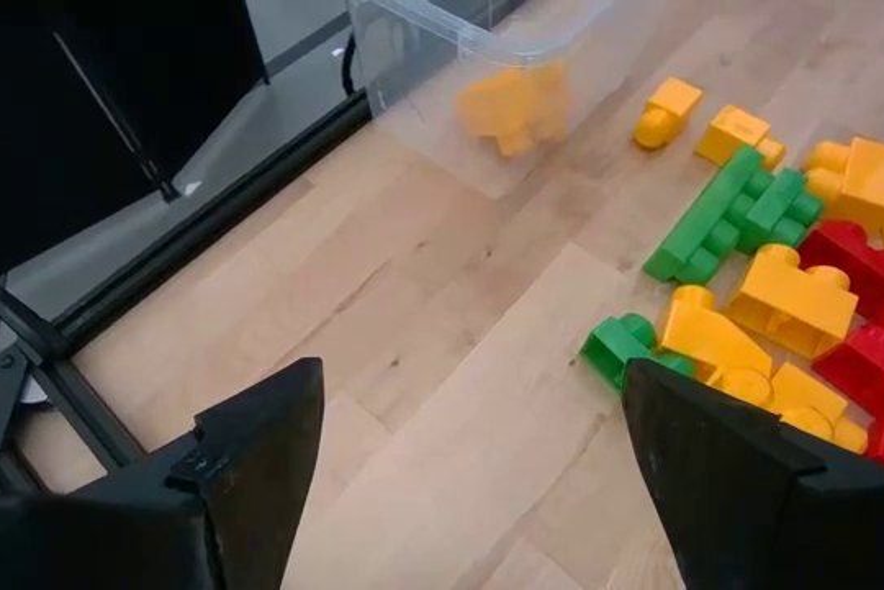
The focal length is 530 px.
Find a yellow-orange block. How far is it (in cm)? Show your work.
Position in the image: (791, 304)
Edge pixels: (776, 340), (813, 267)
Size in the image = √((813 − 776)² + (340 − 267)²) = 82 px
Physical size ≈ 5.5 cm
Distance from the camera = focal length × physical size ÷ size in the image = 530 × 5.5 ÷ 82 = 35.5 cm
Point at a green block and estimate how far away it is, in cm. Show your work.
Position in the image: (701, 240)
Edge pixels: (693, 205), (738, 240)
Size in the image = √((738 − 693)² + (240 − 205)²) = 57 px
Physical size ≈ 3.9 cm
Distance from the camera = focal length × physical size ÷ size in the image = 530 × 3.9 ÷ 57 = 36.3 cm
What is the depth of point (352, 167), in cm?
44.8
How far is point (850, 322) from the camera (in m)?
0.323
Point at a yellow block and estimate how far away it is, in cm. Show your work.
Position in the image: (675, 99)
Edge pixels: (644, 147), (685, 82)
Size in the image = √((685 − 644)² + (147 − 82)²) = 77 px
Physical size ≈ 6.2 cm
Distance from the camera = focal length × physical size ÷ size in the image = 530 × 6.2 ÷ 77 = 42.7 cm
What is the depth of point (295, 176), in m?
0.446
